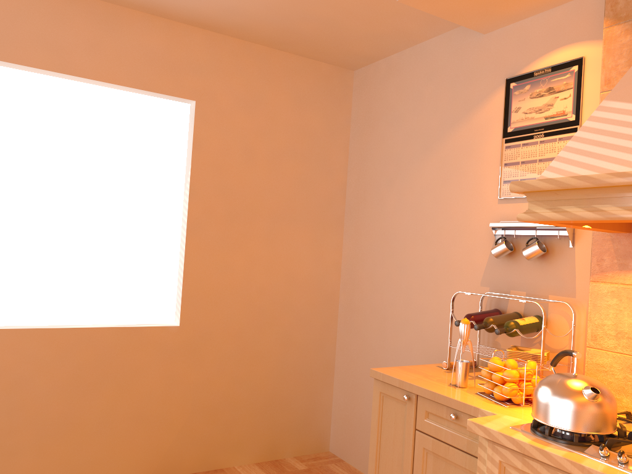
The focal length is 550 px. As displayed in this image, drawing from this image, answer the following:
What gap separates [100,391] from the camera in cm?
305

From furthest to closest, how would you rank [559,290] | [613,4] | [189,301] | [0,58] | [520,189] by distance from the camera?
[189,301] → [0,58] → [559,290] → [613,4] → [520,189]

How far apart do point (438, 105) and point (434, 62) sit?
0.90 feet

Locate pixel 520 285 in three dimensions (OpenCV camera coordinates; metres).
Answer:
(0.97, 0.23, 2.59)

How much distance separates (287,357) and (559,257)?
1912 mm

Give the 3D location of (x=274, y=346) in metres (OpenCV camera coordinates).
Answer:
(-0.27, 0.72, 3.61)

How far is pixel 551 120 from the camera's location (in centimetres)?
251

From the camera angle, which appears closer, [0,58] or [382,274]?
[0,58]

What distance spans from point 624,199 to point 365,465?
2561 mm

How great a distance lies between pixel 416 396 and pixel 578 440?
2.41 feet

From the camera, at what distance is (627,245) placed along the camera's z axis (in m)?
2.03

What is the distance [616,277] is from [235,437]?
244 cm

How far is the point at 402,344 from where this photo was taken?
3.27 meters

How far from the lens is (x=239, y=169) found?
3461mm

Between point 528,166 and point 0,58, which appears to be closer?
point 528,166

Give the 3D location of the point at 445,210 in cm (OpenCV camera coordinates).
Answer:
(72, -15, 304)

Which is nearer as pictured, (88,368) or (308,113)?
(88,368)

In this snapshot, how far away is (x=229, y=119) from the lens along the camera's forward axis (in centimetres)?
342

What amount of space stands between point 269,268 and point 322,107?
117 centimetres

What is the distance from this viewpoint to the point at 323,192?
3792 millimetres

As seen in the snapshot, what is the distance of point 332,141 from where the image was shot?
3827mm

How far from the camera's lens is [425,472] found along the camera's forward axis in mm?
2218

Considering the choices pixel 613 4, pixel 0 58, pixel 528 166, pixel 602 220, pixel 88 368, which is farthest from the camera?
pixel 88 368
